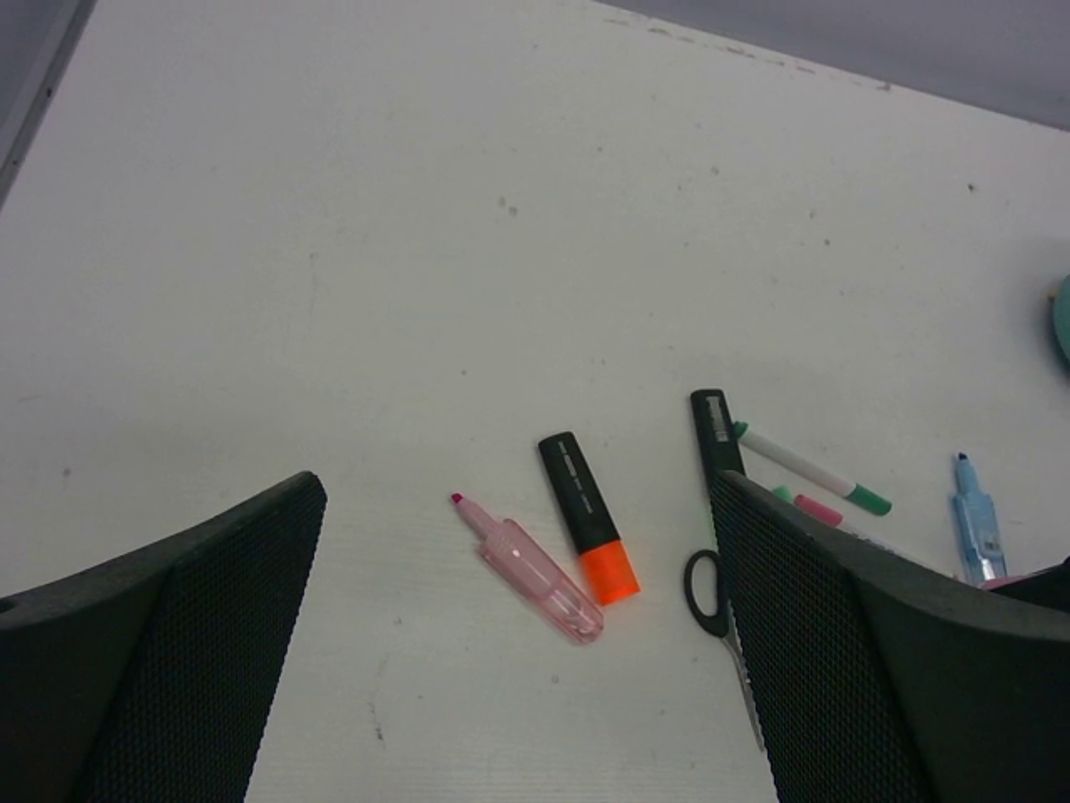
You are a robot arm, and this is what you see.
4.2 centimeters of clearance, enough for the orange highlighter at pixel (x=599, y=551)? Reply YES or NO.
YES
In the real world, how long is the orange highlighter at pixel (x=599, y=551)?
At its longest, the orange highlighter at pixel (x=599, y=551) measures roughly 10.4 centimeters.
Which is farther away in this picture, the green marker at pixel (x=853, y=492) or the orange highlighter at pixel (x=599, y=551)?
Seen from the camera, of the green marker at pixel (x=853, y=492) and the orange highlighter at pixel (x=599, y=551) the further one is the green marker.
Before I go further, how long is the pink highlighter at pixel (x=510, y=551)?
Along its longest axis, the pink highlighter at pixel (x=510, y=551) measures 11.5 centimeters.
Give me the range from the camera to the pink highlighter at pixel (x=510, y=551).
Seen from the camera, the pink highlighter at pixel (x=510, y=551) lies at a depth of 36.7 centimeters.
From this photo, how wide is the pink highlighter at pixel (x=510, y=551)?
Width-wise, the pink highlighter at pixel (x=510, y=551) comes in at 2.5 centimeters.
